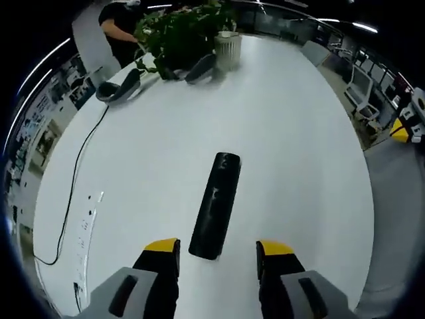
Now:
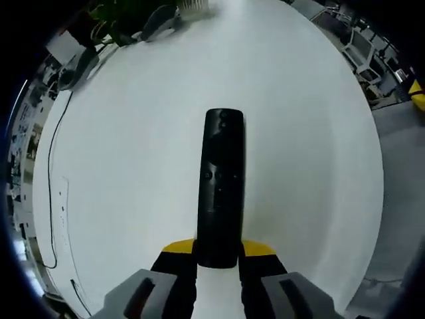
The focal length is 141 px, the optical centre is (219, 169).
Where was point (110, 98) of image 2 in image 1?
[158, 129]
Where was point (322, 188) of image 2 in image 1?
[320, 212]
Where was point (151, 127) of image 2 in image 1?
[203, 163]
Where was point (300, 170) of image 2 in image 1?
[305, 200]
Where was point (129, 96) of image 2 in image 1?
[180, 132]
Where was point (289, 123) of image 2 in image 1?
[298, 169]
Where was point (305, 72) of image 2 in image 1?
[311, 128]
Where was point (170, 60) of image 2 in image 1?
[213, 110]
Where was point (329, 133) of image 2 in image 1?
[325, 175]
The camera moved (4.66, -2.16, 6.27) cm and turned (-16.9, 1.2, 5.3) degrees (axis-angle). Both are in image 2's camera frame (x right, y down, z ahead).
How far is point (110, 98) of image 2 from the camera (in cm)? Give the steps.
In image 1: (158, 129)
Lens distortion: too large to triangulate
Depth by eye ~ 16.4 cm
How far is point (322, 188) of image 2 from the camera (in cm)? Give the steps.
In image 1: (320, 212)
Lens distortion: too large to triangulate
Depth by eye ~ 12.7 cm
